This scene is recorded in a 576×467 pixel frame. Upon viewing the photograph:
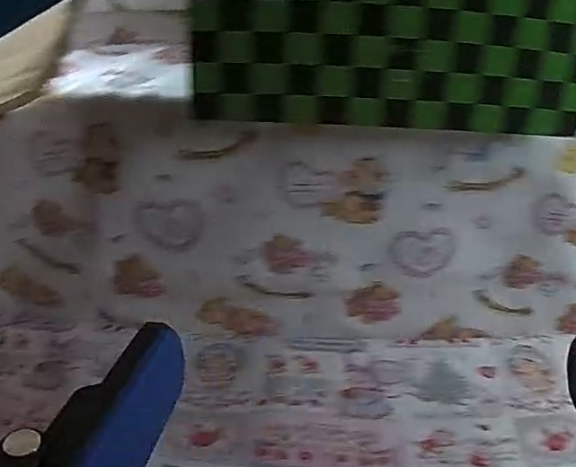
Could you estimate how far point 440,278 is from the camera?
0.29m

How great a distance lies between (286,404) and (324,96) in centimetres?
15.2

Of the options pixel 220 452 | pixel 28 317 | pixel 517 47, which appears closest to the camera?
pixel 517 47

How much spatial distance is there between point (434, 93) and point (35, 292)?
0.25m

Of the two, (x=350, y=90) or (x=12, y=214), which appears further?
(x=12, y=214)

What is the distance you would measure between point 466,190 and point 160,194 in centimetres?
15.2

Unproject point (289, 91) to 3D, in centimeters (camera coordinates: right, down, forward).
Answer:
(0.0, -5.7, 21.6)

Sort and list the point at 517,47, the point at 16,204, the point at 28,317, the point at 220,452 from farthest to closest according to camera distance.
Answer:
the point at 28,317
the point at 16,204
the point at 220,452
the point at 517,47

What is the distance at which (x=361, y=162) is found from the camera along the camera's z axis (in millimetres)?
254

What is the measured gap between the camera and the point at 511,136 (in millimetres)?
242

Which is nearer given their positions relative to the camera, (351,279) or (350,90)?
(350,90)

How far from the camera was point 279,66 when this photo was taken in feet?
0.69

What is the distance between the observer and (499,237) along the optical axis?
0.28m

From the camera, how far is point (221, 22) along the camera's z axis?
0.658ft

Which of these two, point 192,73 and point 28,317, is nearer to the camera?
point 192,73

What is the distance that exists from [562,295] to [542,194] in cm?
7.5

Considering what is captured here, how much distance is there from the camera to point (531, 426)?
9.93 inches

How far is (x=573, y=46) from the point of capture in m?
0.20

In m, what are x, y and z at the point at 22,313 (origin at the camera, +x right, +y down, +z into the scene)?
(-0.171, 0.054, 0.322)

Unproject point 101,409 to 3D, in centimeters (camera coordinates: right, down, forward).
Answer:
(-3.2, 3.0, 8.6)

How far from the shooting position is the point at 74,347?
0.990 feet

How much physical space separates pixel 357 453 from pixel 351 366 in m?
0.06

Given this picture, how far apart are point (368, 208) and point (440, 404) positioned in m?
0.11
